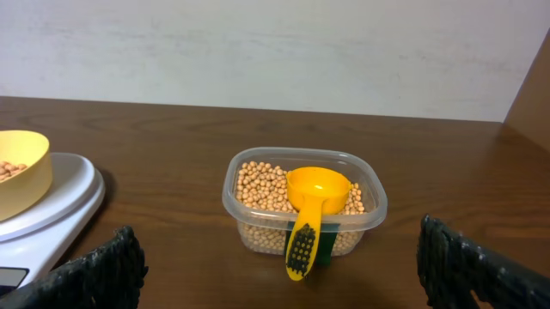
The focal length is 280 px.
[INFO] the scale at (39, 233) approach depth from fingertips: 138 millimetres
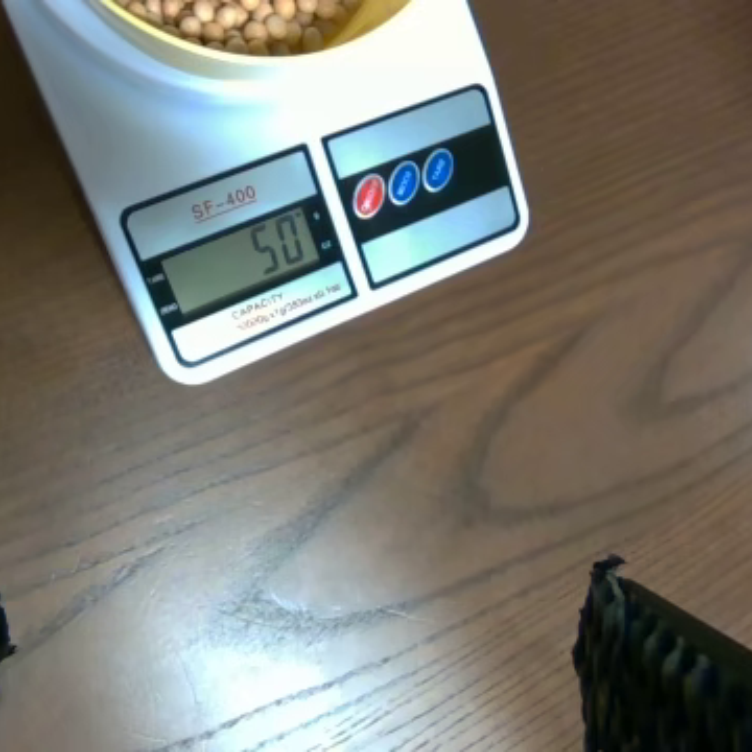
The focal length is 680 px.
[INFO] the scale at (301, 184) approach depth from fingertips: 164 millimetres
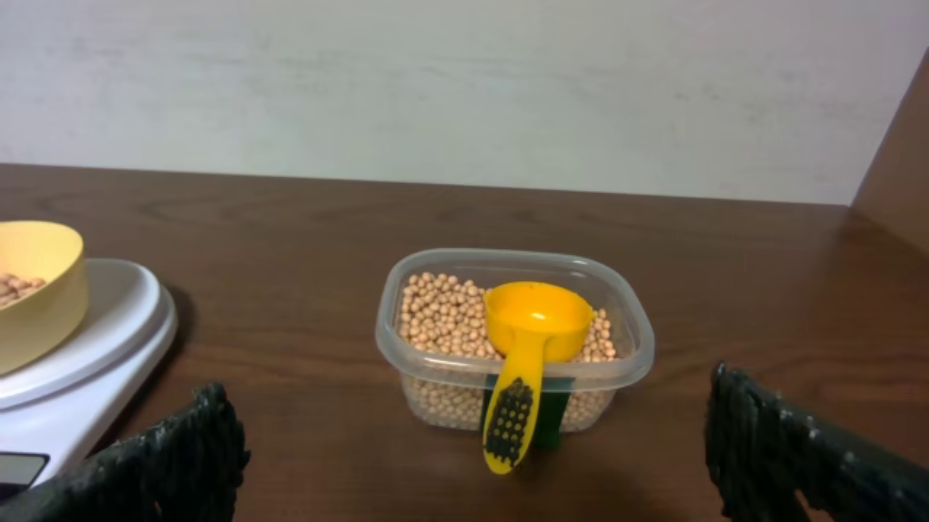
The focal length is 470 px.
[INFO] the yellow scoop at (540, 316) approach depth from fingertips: 188 millimetres
